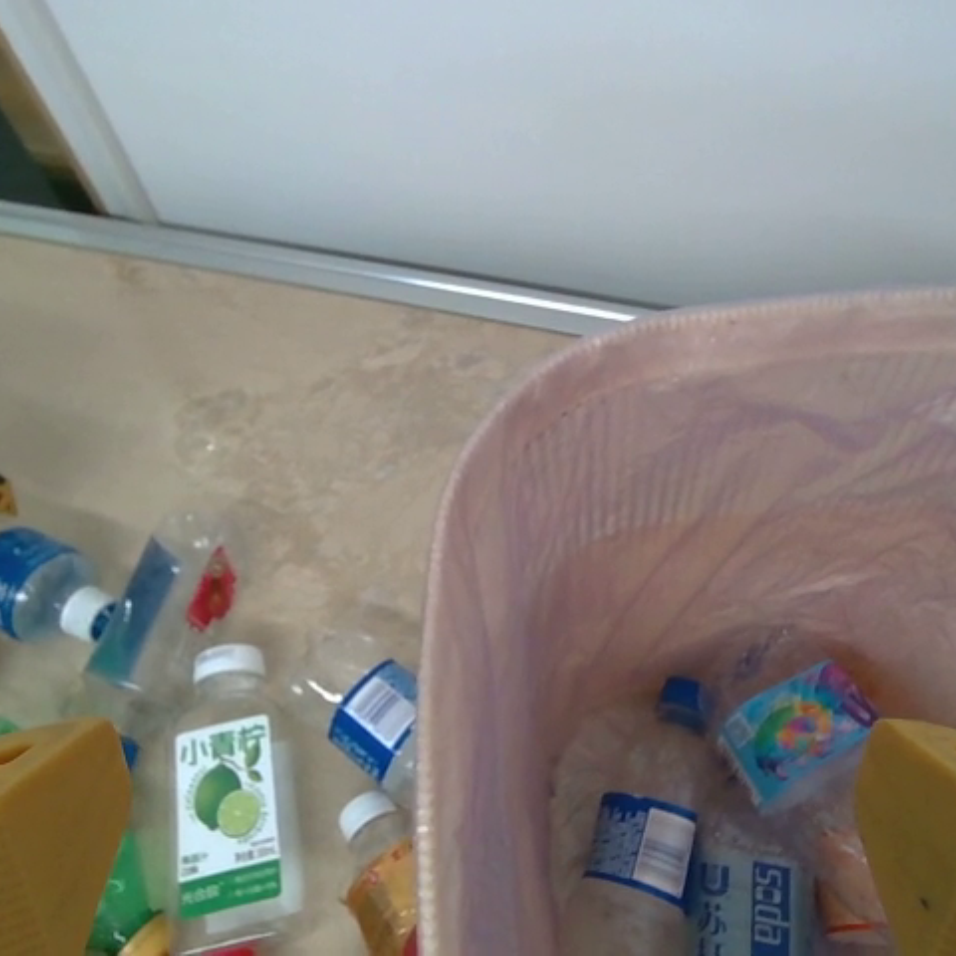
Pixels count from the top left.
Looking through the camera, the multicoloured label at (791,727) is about 34.6 centimeters away.
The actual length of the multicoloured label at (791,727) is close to 6.7 centimeters.
